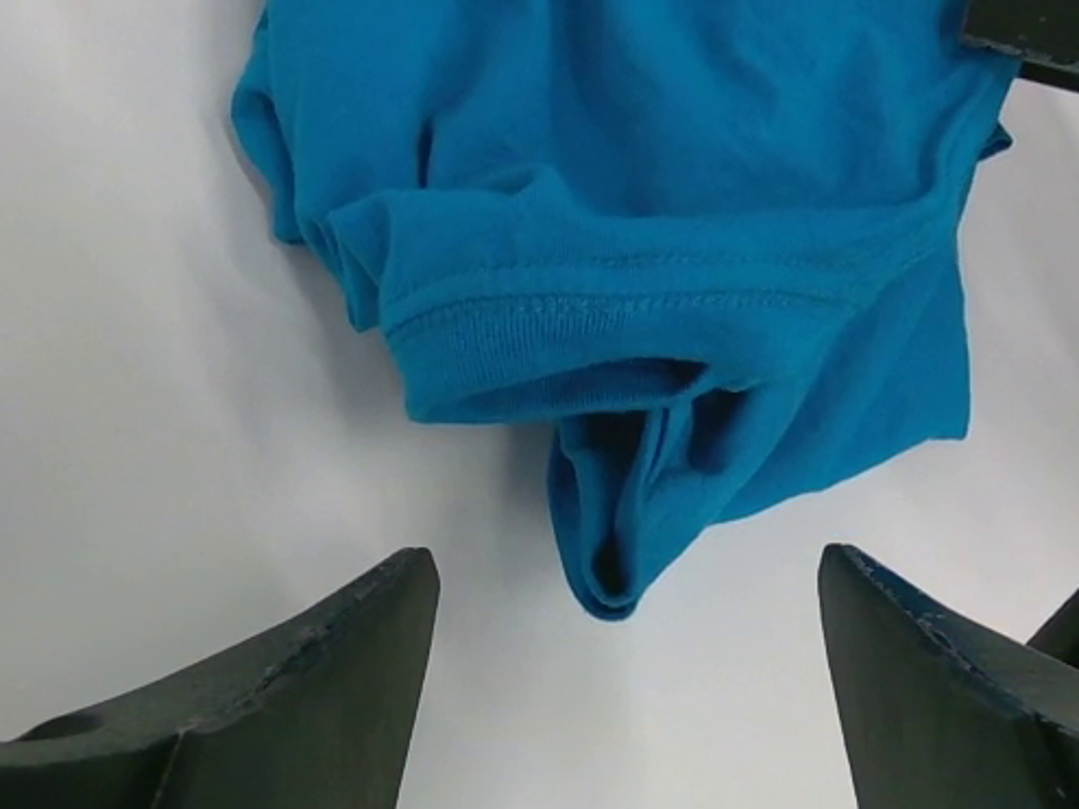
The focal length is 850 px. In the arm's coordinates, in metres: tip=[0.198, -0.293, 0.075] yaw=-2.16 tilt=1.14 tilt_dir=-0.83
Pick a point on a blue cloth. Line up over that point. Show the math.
Blue cloth: at (633, 188)
Going straight down, the gripper lands at: (496, 592)
Gap right in the image ≈ 0.007 m
Gap up in the image ≈ 0.079 m
Image right, in the arm's axes = (cos(yaw), sin(yaw)) = (cos(-2.16), sin(-2.16)) = (-0.556, -0.831)
Image up, in the arm's axes = (-sin(yaw), cos(yaw)) = (0.831, -0.556)
Move = gap right * image right + gap up * image up = 0.007 * (-0.556, -0.831) + 0.079 * (0.831, -0.556) = (0.062, -0.050) m
Target = tip + move = (0.198, -0.293) + (0.062, -0.050) = (0.260, -0.343) m
Distance to move = sqrt(0.062^2 + (-0.050)^2) = 0.080 m
Lined up before moving (within 0.02 m)? 0.080 >= 0.02, so no
